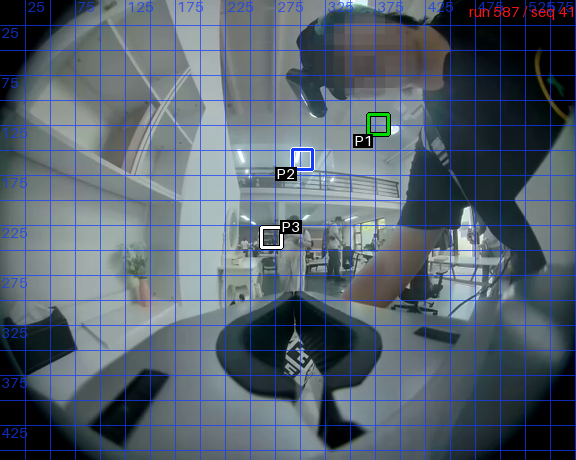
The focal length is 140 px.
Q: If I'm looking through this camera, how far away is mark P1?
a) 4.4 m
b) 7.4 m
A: a
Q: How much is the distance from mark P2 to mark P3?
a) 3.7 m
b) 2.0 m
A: a
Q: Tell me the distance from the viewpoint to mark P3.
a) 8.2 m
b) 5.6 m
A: b
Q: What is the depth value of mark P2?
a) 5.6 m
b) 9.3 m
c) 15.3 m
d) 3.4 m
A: a
